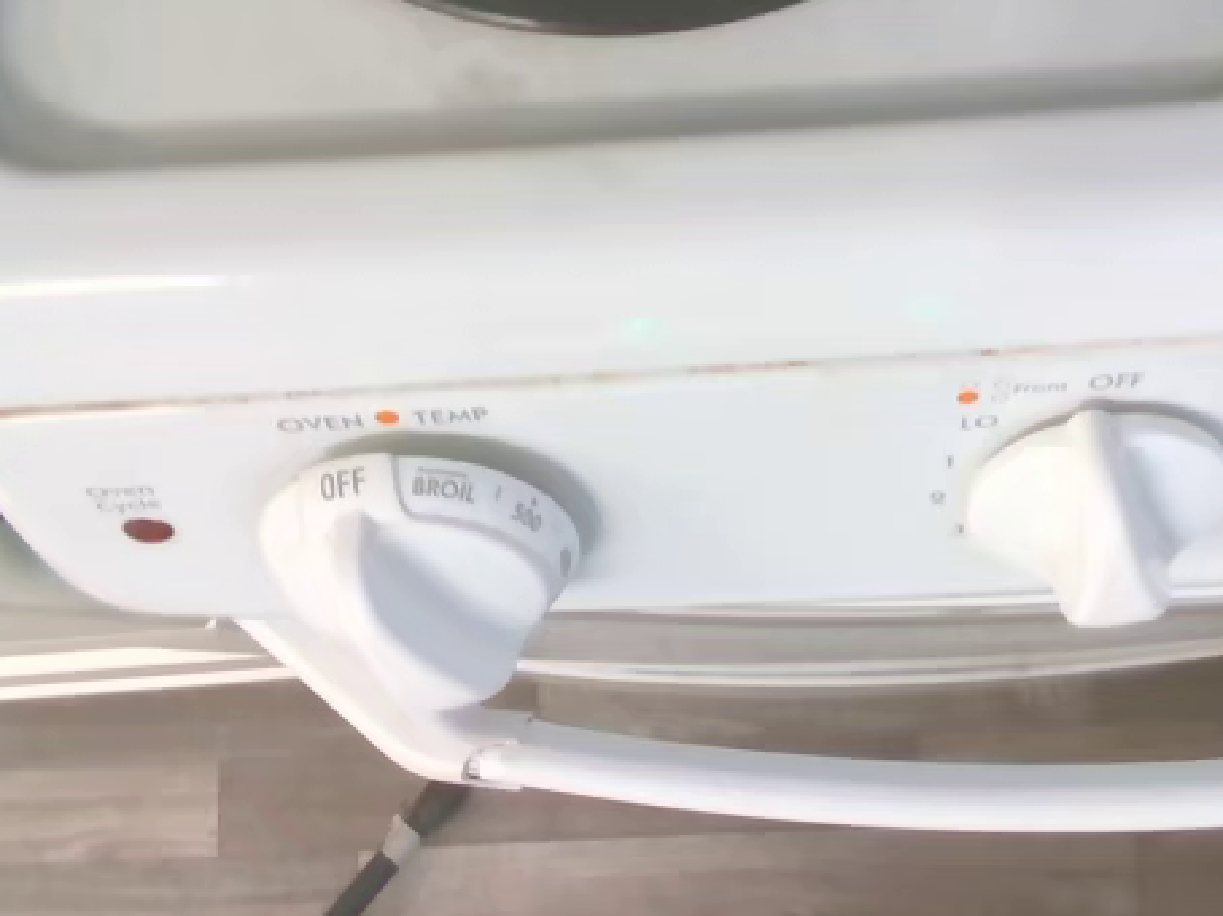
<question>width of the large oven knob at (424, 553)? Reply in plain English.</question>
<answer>Just about 5.3 centimetres.</answer>
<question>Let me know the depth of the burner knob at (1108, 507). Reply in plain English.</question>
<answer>Maybe 28.6 centimetres.</answer>
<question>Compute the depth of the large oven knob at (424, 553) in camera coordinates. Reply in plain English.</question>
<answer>Close to 29.7 centimetres.</answer>
